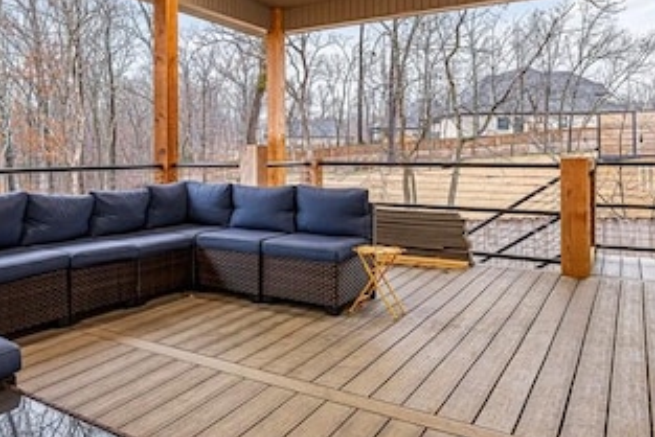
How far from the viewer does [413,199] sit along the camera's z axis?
34.7ft

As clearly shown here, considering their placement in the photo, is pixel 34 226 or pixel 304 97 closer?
pixel 34 226

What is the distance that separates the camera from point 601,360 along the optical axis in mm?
3692

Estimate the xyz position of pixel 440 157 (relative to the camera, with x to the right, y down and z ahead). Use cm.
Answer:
(192, -115, 1116)

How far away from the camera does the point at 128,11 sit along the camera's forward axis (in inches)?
329

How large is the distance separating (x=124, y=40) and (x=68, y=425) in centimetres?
798

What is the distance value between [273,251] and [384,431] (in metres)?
2.02

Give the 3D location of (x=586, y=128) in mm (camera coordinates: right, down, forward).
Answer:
(4000, -1515, 10407)

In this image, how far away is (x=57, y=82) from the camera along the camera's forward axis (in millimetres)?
7639

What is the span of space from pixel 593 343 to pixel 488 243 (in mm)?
3074

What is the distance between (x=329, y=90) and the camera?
11294mm

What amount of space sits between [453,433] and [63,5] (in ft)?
25.1

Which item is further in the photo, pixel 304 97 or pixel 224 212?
pixel 304 97

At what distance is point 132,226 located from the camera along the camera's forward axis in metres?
4.69

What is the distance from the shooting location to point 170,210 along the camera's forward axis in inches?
200

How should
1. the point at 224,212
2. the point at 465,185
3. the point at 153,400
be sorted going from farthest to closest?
the point at 465,185
the point at 224,212
the point at 153,400

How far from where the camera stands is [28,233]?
3.85 metres

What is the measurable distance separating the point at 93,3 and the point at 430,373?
7.35 m

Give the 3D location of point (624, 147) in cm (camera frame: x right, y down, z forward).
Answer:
(423, -113, 977)

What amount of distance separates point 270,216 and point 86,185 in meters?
4.54

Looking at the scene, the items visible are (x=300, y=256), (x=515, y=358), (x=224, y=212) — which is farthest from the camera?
(x=224, y=212)

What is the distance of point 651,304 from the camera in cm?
499

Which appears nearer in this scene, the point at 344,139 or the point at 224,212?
the point at 224,212
